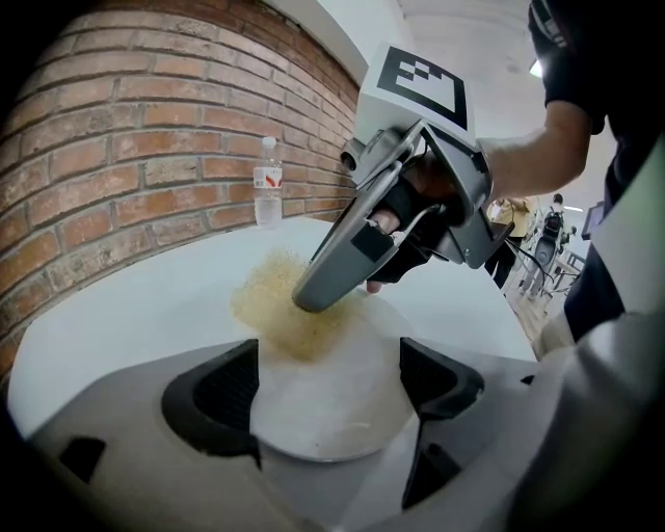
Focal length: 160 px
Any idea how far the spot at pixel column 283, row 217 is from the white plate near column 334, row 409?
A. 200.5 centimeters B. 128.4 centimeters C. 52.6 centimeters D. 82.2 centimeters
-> C
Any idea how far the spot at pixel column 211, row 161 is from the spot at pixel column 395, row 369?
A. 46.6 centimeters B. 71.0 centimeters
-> A
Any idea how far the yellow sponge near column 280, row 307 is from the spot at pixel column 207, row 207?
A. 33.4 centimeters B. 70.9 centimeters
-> A
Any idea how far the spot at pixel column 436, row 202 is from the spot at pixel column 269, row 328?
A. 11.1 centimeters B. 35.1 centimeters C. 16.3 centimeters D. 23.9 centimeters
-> C
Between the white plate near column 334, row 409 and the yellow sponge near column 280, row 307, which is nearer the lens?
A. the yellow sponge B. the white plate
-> B
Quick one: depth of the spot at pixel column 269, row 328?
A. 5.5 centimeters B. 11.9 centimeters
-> B
